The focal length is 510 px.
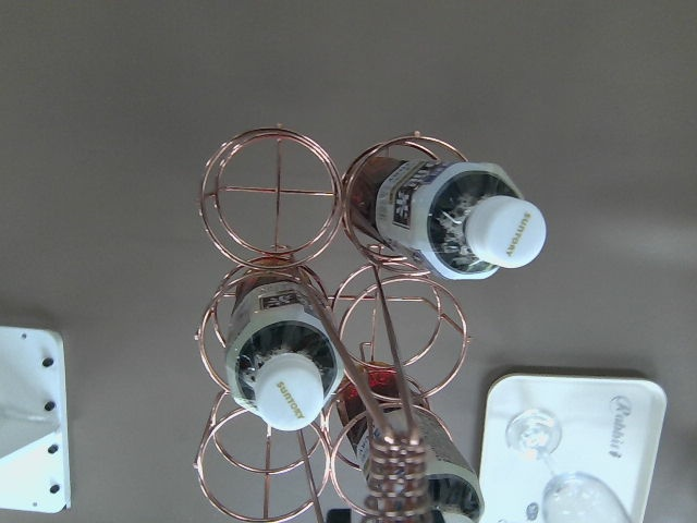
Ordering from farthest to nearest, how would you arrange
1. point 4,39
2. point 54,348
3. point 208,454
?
point 208,454 → point 54,348 → point 4,39

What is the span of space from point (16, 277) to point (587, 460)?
754 mm

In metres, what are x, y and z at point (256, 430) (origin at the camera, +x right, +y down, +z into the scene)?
(-0.119, 0.214, 0.651)

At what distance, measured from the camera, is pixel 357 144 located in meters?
0.584

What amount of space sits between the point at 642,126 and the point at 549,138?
0.109 metres

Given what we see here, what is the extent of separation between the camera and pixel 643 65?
574 mm

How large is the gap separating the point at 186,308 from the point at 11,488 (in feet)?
1.078

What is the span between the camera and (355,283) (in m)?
0.618

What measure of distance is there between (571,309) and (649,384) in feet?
0.473

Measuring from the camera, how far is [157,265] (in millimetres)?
605

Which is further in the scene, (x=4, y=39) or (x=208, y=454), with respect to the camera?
(x=208, y=454)

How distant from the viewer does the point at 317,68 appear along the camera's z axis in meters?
0.567

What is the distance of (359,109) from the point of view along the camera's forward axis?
1.893 feet

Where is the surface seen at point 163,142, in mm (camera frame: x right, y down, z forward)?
(-211, -140, 578)

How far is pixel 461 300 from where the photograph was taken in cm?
62.4

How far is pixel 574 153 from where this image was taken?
591 mm

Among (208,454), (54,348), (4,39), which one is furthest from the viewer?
(208,454)

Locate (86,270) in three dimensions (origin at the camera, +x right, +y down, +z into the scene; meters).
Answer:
(-0.313, 0.007, 0.604)

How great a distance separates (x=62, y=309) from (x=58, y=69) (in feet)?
0.913

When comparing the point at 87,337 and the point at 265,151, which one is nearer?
the point at 265,151

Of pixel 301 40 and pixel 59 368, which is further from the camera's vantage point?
pixel 59 368

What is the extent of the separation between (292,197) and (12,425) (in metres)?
0.448

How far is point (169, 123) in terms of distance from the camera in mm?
574
